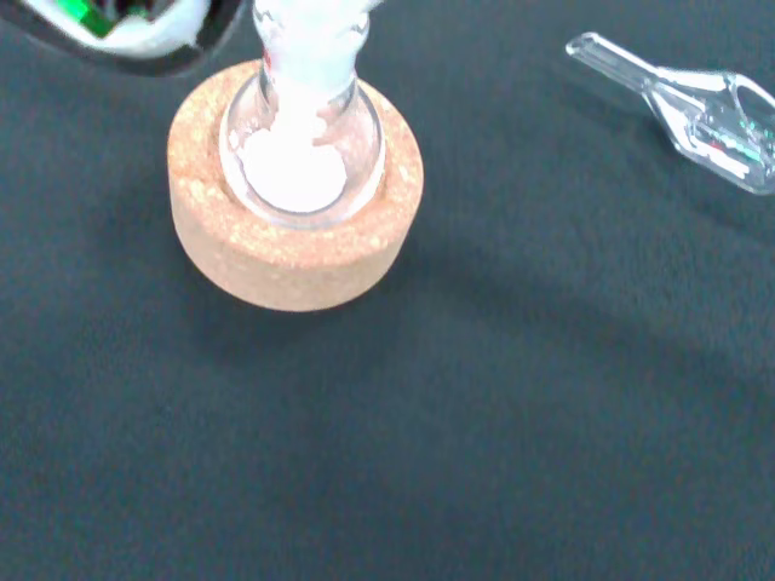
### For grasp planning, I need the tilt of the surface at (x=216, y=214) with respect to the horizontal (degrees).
4

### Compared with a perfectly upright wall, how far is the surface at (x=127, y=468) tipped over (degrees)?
90

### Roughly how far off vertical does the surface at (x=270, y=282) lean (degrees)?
2

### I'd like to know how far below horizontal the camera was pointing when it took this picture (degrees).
60

